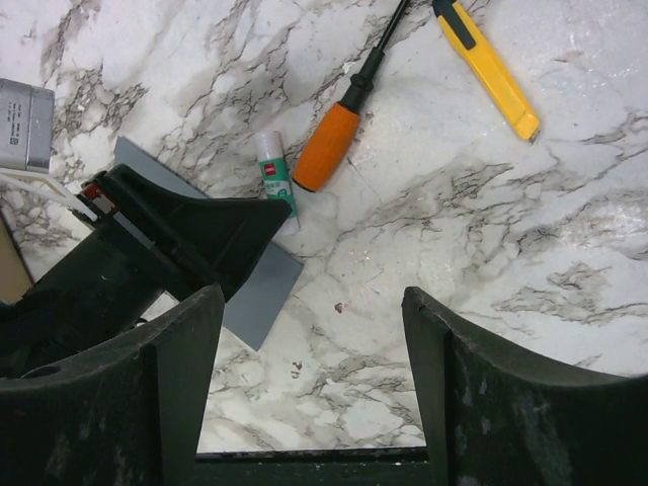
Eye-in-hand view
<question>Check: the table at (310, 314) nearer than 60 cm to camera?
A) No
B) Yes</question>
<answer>B</answer>
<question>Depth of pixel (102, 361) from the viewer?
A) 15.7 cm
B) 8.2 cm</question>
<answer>B</answer>
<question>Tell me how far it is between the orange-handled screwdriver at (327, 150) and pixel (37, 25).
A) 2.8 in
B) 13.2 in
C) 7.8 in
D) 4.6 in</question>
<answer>B</answer>
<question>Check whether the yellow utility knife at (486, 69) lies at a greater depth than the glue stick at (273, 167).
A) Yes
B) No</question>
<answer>B</answer>
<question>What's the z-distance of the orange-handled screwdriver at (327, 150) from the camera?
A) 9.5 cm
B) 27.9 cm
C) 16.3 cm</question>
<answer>B</answer>
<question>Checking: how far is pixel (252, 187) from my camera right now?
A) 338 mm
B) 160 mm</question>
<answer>A</answer>
